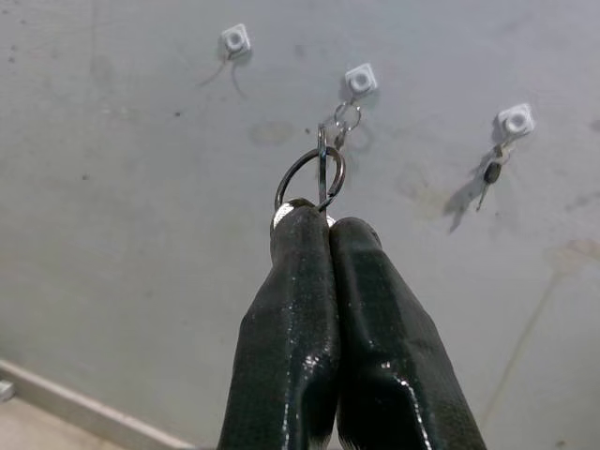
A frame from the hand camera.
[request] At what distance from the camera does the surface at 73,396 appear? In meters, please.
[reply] 0.893 m.
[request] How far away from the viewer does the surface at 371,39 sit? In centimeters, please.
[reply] 54.1 cm.
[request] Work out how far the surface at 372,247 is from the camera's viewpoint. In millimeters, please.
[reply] 77 mm.
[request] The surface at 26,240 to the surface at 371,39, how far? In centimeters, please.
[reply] 82.0 cm.
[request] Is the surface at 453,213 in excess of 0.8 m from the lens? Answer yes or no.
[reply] No.
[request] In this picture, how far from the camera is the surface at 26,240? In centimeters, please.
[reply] 83.4 cm.
